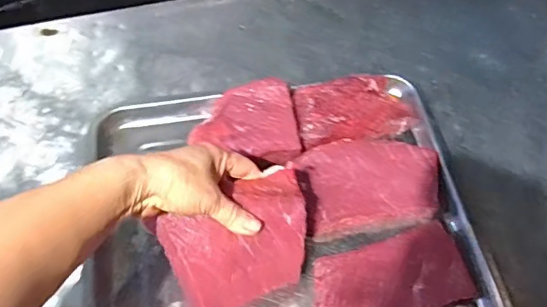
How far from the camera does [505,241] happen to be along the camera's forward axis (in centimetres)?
53.0

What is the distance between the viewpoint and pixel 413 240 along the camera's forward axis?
0.501m

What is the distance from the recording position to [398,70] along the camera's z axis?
26.06 inches

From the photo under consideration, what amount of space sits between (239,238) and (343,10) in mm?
409

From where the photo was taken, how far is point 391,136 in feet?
1.944

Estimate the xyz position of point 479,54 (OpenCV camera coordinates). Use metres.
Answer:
(0.273, -0.131, 0.668)

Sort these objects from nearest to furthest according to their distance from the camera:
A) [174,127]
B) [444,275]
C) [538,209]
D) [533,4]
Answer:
[444,275] < [538,209] < [174,127] < [533,4]

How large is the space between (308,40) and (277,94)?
0.468ft

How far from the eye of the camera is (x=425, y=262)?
1.614 feet

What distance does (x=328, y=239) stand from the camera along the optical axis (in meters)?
0.532

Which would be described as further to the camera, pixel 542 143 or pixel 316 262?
pixel 542 143

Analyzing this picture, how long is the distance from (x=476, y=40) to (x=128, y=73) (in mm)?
463

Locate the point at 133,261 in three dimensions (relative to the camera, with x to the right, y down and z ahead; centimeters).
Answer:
(-13.9, 10.7, 51.3)

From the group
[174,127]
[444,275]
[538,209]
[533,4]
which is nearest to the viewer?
[444,275]

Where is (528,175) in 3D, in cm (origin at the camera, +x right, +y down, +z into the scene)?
(28.8, 2.5, 56.6)

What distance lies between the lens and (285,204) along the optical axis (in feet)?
1.505

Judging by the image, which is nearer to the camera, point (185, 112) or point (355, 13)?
point (185, 112)

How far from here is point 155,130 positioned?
0.611 m

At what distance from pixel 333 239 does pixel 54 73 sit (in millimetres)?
404

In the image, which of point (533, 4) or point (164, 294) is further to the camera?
point (533, 4)

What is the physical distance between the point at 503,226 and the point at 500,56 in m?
0.247

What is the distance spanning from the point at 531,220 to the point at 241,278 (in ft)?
1.052

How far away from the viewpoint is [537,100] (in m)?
0.624
